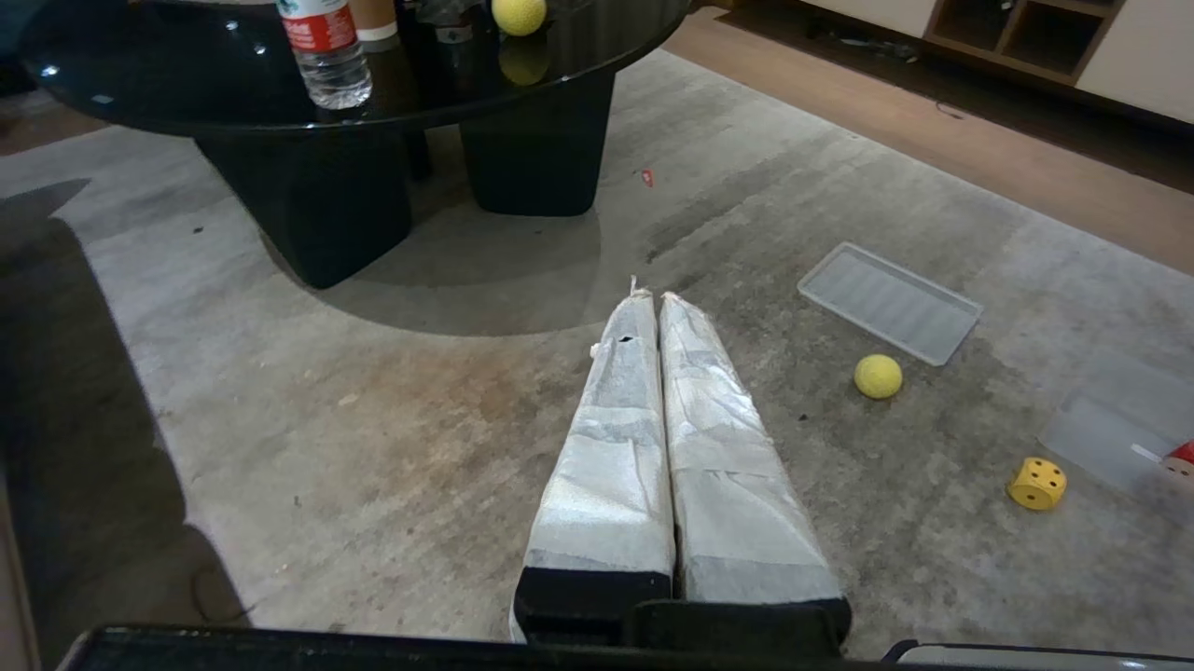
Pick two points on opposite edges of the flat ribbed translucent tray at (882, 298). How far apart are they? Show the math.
Real span ≈ 27.2 cm
Opposite edges: (816, 265), (963, 339)
Apparent span = sqrt((963 - 816)^2 + (339 - 265)^2) = 165 px
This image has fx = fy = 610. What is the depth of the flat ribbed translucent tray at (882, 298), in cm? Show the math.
Depth = focal length * real span / apparent span = 610 * 27.2 / 165 = 100.6 cm
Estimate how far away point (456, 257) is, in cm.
115.0
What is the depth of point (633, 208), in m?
1.25
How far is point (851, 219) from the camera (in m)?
1.23
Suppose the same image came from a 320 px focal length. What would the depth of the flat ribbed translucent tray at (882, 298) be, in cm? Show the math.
Depth = focal length * real span / apparent span = 320 * 27.2 / 165 = 52.8 cm
